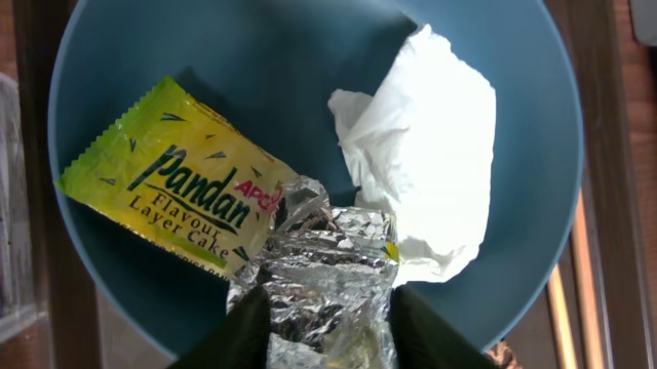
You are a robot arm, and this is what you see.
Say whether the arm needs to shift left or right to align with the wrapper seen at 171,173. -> left
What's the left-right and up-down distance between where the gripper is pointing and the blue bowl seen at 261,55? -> left 33 millimetres / up 57 millimetres
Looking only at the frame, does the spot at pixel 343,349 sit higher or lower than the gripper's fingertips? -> lower
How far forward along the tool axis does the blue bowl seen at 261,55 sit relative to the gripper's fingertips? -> 102 millimetres
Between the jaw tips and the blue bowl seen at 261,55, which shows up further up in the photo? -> the blue bowl seen at 261,55
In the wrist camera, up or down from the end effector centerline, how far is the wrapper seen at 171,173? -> up 22 millimetres
